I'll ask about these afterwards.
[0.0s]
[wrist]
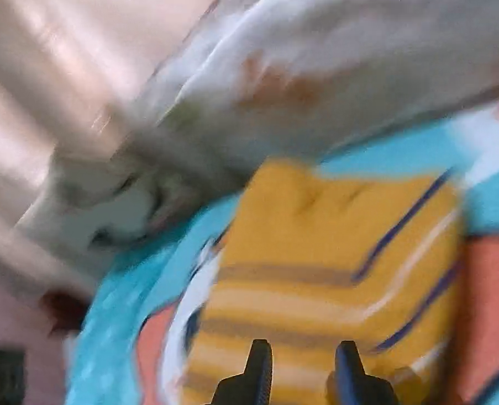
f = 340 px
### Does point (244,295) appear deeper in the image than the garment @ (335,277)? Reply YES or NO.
YES.

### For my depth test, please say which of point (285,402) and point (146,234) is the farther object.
point (146,234)

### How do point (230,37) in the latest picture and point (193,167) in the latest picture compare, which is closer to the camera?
point (230,37) in the latest picture

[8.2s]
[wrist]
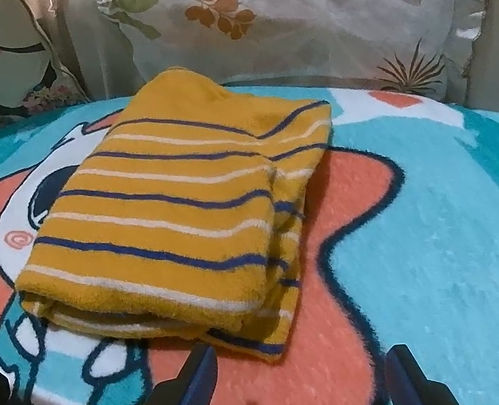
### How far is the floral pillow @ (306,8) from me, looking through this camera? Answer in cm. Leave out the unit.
32.5

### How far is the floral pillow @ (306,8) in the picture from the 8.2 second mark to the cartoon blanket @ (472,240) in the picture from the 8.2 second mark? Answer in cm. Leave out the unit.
28.6

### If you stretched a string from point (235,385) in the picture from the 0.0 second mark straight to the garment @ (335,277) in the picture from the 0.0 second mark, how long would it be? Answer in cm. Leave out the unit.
12.5

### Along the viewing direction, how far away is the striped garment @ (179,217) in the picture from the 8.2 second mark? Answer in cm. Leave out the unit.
19.5

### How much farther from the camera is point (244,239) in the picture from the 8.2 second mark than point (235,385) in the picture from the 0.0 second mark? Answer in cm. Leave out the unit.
7.6

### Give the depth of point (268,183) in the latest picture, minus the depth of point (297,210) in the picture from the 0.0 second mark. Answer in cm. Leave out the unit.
-9.3

